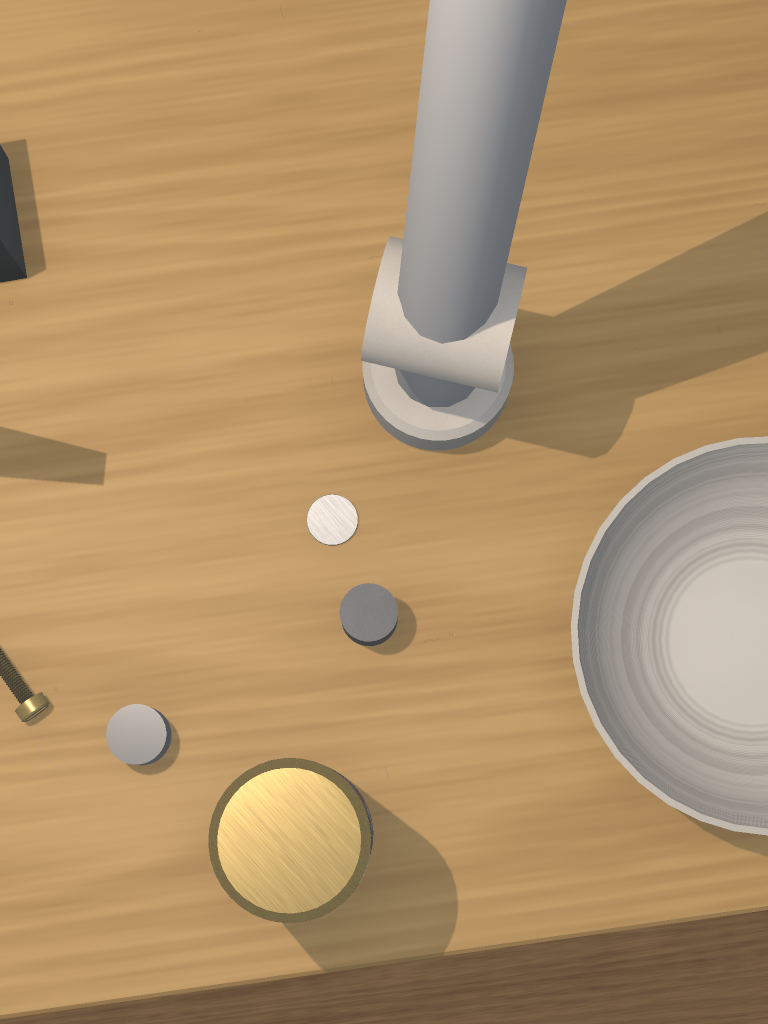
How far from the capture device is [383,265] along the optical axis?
31.57 inches

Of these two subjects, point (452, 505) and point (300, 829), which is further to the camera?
point (452, 505)

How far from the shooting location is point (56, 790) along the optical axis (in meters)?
0.927

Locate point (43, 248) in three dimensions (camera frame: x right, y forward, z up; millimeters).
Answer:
(-165, 964, 127)

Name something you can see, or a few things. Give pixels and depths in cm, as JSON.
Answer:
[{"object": "can", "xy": [290, 840], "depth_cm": 80.3}, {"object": "coin", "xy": [332, 519], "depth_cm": 94.3}]

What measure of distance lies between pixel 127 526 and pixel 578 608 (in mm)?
219

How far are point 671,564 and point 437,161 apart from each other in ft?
1.059

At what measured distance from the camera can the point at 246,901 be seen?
31.51 inches

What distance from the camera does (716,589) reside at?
3.069 feet

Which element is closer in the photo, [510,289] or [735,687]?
[510,289]

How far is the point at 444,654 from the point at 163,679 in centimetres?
13.2

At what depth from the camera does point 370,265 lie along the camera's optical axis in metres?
0.962

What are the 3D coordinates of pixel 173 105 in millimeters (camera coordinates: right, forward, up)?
(-103, 974, 199)

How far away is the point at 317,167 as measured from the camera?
96.9 centimetres

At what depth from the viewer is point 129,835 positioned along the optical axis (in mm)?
924

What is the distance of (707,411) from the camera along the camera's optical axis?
37.46 inches

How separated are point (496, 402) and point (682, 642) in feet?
0.468
